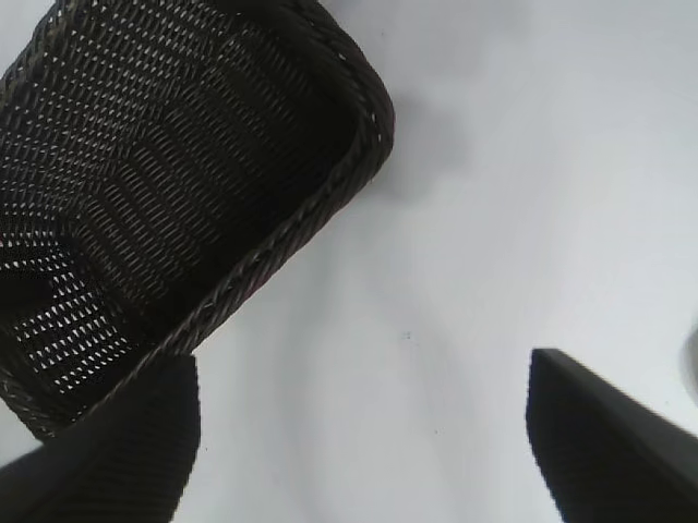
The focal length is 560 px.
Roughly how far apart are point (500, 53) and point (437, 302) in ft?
0.478

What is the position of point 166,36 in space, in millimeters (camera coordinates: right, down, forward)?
(-111, -127, 335)

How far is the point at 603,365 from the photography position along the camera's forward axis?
0.302 m

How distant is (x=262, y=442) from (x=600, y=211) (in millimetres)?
247

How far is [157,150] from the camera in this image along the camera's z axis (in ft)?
1.201

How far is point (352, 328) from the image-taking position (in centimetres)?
34.4

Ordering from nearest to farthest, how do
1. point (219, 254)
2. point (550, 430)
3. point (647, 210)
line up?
1. point (550, 430)
2. point (647, 210)
3. point (219, 254)

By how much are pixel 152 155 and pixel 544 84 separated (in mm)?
245

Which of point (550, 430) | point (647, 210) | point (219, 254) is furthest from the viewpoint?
point (219, 254)

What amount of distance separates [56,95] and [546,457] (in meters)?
0.330

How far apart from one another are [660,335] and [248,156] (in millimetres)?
253

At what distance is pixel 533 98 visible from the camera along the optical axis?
1.022 feet

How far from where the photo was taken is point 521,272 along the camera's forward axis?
12.35 inches

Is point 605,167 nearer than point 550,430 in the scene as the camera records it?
No

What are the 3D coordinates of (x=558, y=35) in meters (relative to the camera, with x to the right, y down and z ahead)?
(0.112, -0.117, 0.307)

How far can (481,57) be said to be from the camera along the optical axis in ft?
1.049

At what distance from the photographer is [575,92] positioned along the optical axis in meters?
0.305

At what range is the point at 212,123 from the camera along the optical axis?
35.5 cm

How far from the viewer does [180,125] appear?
0.361 metres

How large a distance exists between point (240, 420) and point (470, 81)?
255 millimetres

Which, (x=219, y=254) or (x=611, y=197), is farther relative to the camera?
(x=219, y=254)

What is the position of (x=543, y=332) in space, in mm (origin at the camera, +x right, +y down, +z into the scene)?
(106, 47, 311)
